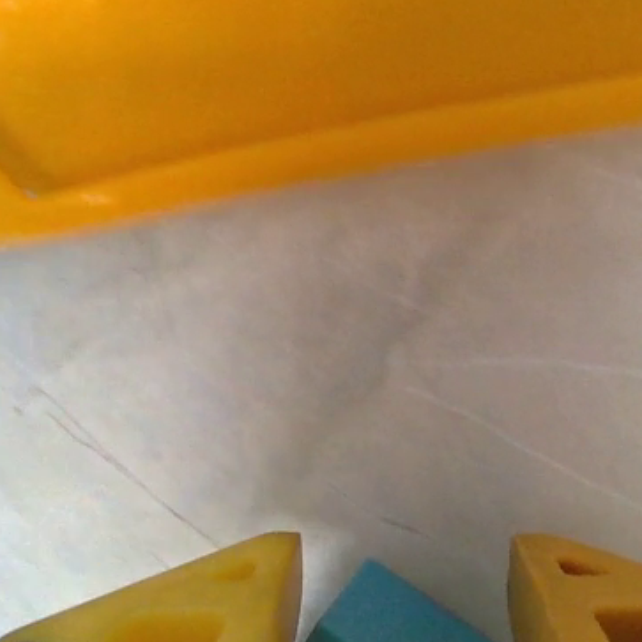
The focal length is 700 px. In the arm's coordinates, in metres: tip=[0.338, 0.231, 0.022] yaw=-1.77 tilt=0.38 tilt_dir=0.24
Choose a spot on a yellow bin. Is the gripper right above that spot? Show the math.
Yellow bin: pixel (73, 55)
Spot straight below the gripper: (407, 572)
Offset right in the image ≈ -0.019 m
Offset up in the image ≈ 0.059 m
Image right, in the arm's axes = (cos(yaw), sin(yaw)) = (cos(-1.77), sin(-1.77)) = (-0.198, -0.980)
Image up, in the arm's axes = (-sin(yaw), cos(yaw)) = (0.980, -0.198)
Move = offset right × image right + offset up × image up = -0.019 × (-0.198, -0.980) + 0.059 × (0.980, -0.198) = (0.062, 0.007) m
Goal = tip + move = (0.338, 0.231) + (0.062, 0.007) = (0.400, 0.238) m
Distance to move = √(0.062² + 0.007²) = 0.062 m
Lined up (within 0.02 m)? 0.062 ≥ 0.02, so no
